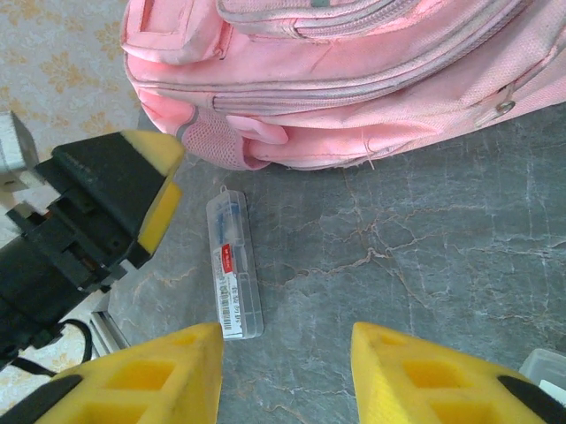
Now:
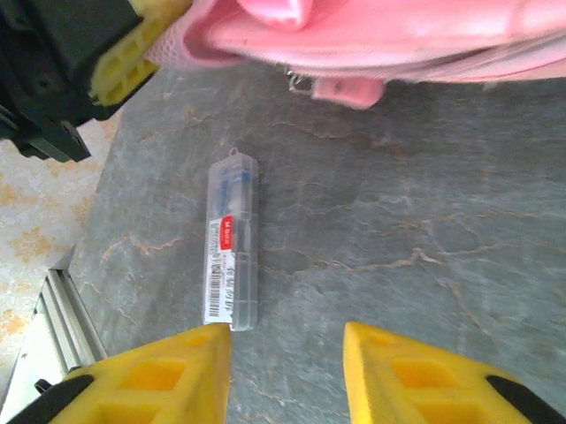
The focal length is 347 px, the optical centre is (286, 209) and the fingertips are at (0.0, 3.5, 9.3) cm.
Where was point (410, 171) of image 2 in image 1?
[357, 186]
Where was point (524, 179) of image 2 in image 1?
[435, 181]
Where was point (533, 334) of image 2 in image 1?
[458, 302]
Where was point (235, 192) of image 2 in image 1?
[229, 223]
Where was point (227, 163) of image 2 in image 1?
[219, 200]
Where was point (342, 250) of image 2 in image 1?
[317, 258]
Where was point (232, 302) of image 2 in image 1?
[239, 315]
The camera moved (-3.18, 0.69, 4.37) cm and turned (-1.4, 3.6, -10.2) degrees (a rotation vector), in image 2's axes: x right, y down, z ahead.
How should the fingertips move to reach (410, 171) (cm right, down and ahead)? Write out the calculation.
Match in image 1: (357, 186)
Lens distortion: small
Without the rotation = (357, 186) rotated by (1.4, -3.6, 10.2) degrees = (338, 189)
Disparity in x = 338 - 410 = -72 px
Pixels from centre = 338 - 286 = 52 px
Depth = (focal length × move right - pixels from centre × move ahead) / disparity = (347 × (-3.18) - 52 × 4.37) / (-72) = (-1103.46 - 227.24) / (-72) = -1330.7 / (-72) = 18.5 cm
Right of the camera = (x - centre x) × depth / focal length = (410 - 286) × 18.5 / 347 = 6.6 cm
Down from the camera = (y - centre y) × depth / focal length = (171 - 209) × 18.5 / 347 = -2.0 cm
Offset = (right, down, depth) - fingertips = (6.6, -2.0, 18.5) - (0.0, 3.5, 9.3) = (6.6, -5.5, 9.2) cm
Between the fingers? no
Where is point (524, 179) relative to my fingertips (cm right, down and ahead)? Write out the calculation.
Match in image 1: (435, 181)
Lens distortion: small
Without the rotation = (435, 181) rotated by (1.4, -3.6, 10.2) degrees = (413, 198)
Disparity in x = 413 - 524 = -111 px
Pixels from centre = 413 - 286 = 127 px
Depth = (focal length × move right - pixels from centre × move ahead) / disparity = (347 × (-3.18) - 127 × 4.37) / (-111) = (-1103.46 - 554.99) / (-111) = -1658.45 / (-111) = 14.9 cm
Right of the camera = (x - centre x) × depth / focal length = (524 - 286) × 14.9 / 347 = 10.2 cm
Down from the camera = (y - centre y) × depth / focal length = (179 - 209) × 14.9 / 347 = -1.3 cm
Offset = (right, down, depth) - fingertips = (10.2, -1.3, 14.9) - (0.0, 3.5, 9.3) = (10.2, -4.8, 5.6) cm
Between the fingers? no
